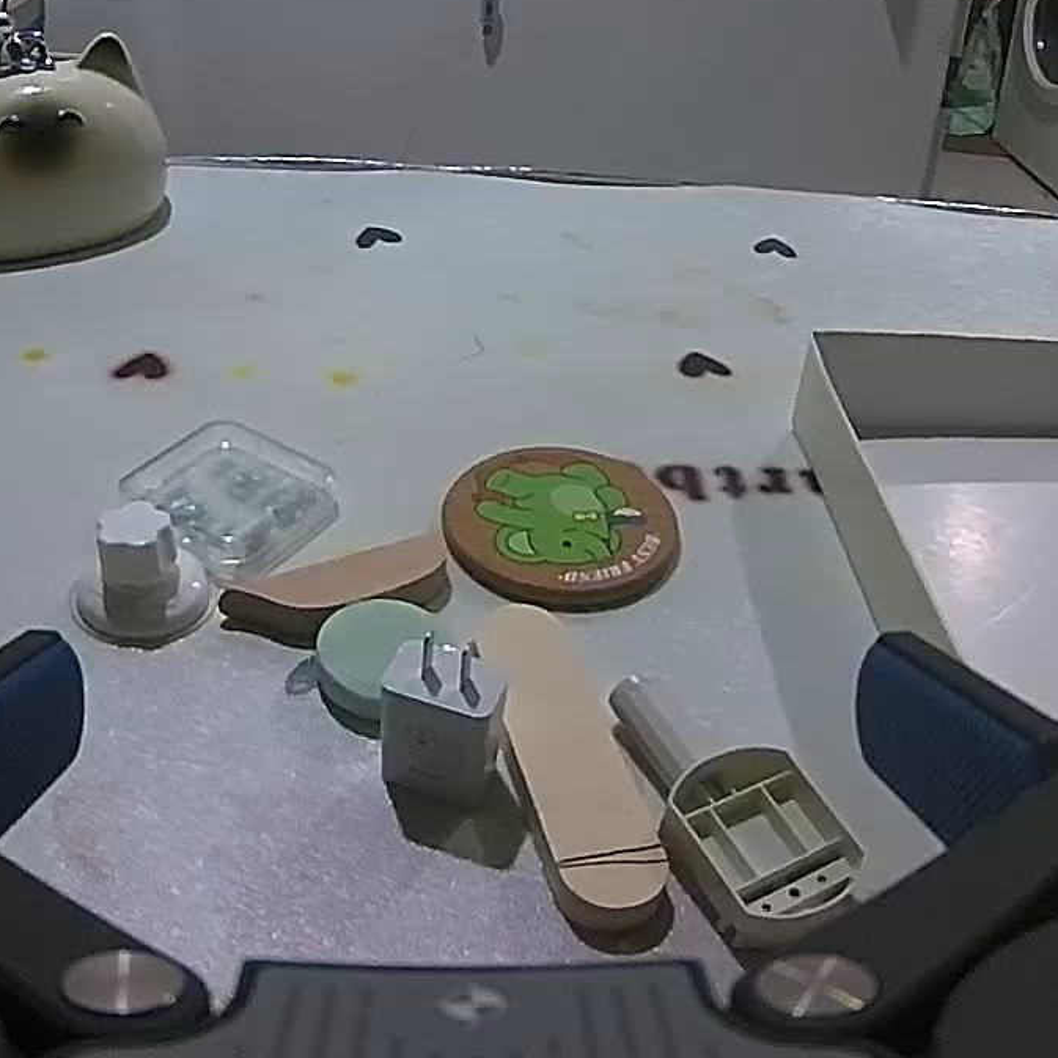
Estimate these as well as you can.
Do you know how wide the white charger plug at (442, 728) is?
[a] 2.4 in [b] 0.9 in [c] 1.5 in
c

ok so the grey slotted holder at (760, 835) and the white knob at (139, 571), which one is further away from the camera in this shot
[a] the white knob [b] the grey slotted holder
a

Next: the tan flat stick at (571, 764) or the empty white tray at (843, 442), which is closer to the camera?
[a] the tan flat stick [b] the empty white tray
a

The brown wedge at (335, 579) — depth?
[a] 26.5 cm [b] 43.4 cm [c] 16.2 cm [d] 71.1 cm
b

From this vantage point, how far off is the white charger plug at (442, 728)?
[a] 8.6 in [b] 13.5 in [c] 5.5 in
b

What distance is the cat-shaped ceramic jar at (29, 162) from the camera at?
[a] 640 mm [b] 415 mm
a

